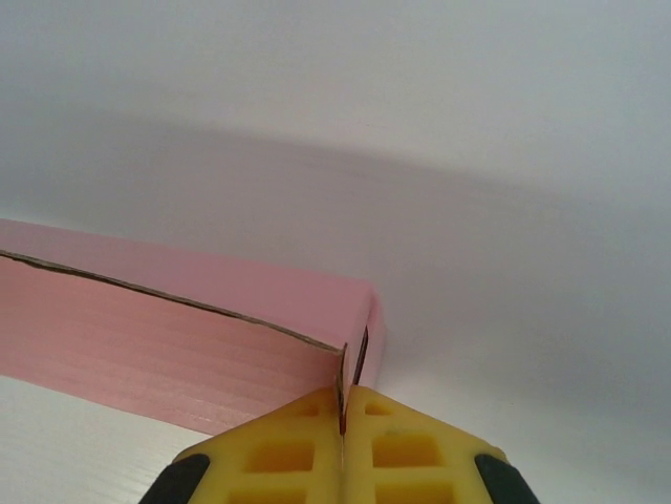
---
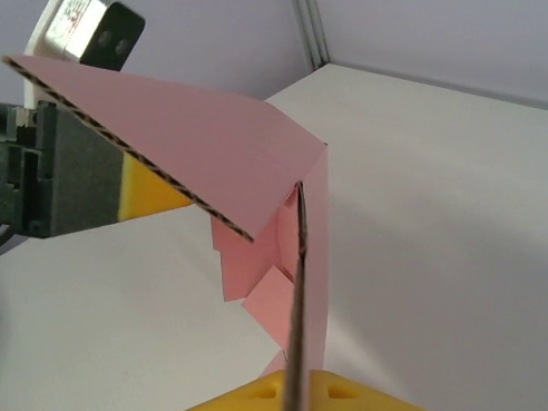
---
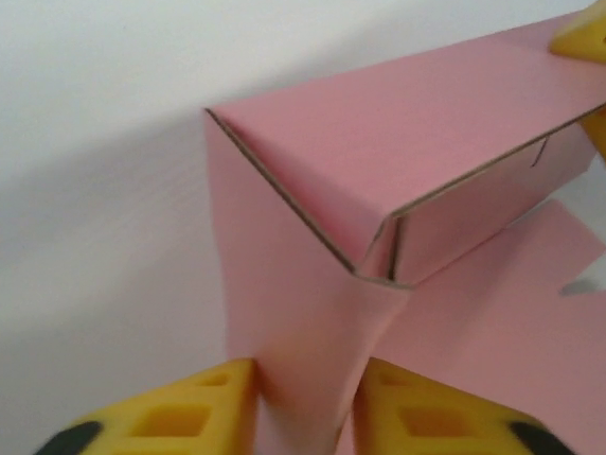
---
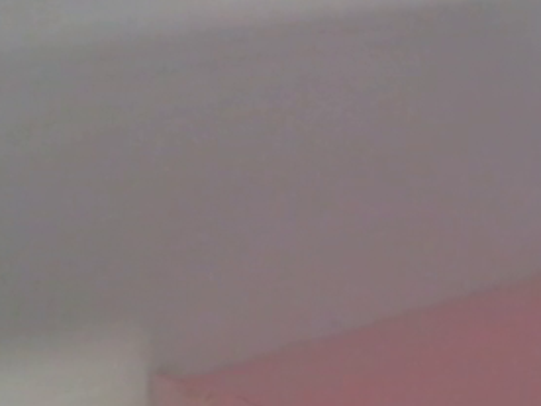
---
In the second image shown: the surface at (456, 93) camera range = 59 centimetres
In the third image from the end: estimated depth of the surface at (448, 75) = 64 centimetres
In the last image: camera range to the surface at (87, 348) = 19 centimetres
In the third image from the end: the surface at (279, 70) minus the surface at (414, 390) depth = 55 centimetres
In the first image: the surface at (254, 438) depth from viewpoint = 7 centimetres
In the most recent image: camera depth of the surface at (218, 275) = 20 centimetres
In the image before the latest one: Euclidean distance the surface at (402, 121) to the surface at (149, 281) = 10 centimetres
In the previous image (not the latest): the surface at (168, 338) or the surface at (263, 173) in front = the surface at (263, 173)
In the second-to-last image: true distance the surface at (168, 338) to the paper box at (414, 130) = 10 centimetres
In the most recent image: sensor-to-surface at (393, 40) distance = 23 centimetres
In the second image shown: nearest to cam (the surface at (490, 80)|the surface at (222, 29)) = the surface at (490, 80)
